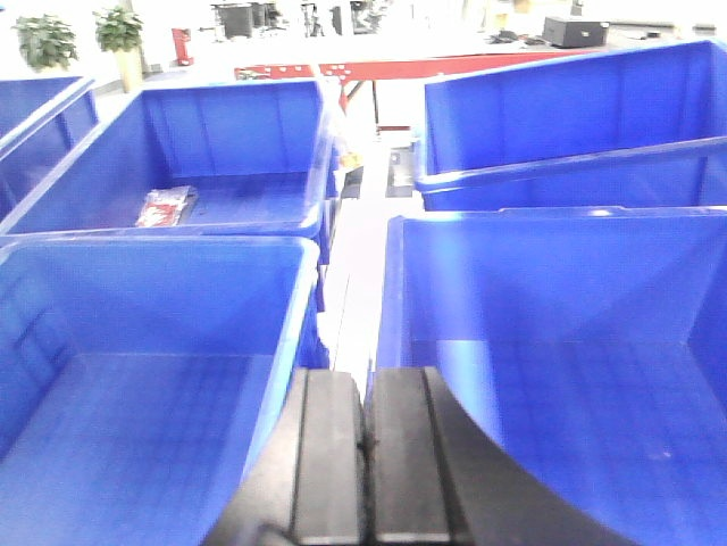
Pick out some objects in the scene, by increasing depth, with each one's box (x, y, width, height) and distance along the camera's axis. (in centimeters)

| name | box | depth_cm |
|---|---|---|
| blue plastic bin | [0, 237, 327, 309] | 63.0 |
| blue plastic bin | [376, 208, 351, 338] | 63.7 |
| blue plastic bin | [0, 77, 98, 143] | 78.2 |
| red and white package | [135, 185, 62, 43] | 88.6 |
| blue plastic bin | [416, 41, 311, 169] | 88.8 |
| blue plastic bin | [0, 80, 332, 183] | 97.2 |

